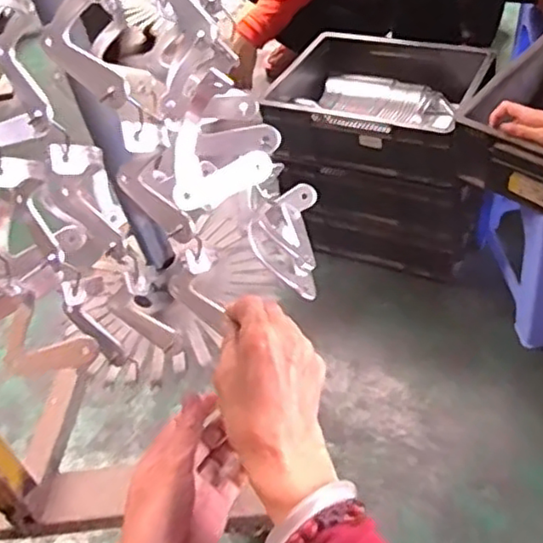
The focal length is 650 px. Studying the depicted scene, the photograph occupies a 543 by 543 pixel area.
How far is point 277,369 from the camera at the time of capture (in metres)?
0.45

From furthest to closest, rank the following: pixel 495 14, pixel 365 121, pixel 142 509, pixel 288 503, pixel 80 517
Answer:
pixel 495 14
pixel 365 121
pixel 80 517
pixel 142 509
pixel 288 503

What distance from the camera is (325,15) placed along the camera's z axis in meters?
1.34

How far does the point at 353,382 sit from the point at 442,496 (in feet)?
0.73

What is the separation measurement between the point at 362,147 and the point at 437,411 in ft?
1.35

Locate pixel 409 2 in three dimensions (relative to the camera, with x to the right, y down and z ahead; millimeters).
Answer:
(291, -572, 1294)

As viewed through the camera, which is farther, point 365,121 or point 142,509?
point 365,121

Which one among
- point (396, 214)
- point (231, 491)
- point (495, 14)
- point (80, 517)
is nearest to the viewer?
point (231, 491)

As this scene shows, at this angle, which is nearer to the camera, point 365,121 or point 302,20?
point 365,121

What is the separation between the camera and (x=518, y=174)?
83.6 cm

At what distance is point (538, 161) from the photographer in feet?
2.60

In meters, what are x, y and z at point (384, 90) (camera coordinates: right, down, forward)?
(0.201, -0.322, 1.122)

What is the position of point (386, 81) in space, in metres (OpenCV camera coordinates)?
(0.208, -0.343, 1.131)

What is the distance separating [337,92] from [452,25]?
389mm

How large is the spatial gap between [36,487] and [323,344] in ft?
1.55

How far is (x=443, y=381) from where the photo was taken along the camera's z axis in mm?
1023

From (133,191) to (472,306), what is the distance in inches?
28.23

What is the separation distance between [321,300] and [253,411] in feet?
2.46

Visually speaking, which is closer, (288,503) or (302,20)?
(288,503)

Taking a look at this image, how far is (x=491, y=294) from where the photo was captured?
111.0 centimetres

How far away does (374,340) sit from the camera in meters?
1.10

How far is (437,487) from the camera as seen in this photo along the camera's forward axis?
35.84 inches

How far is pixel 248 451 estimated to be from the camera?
44.6 centimetres
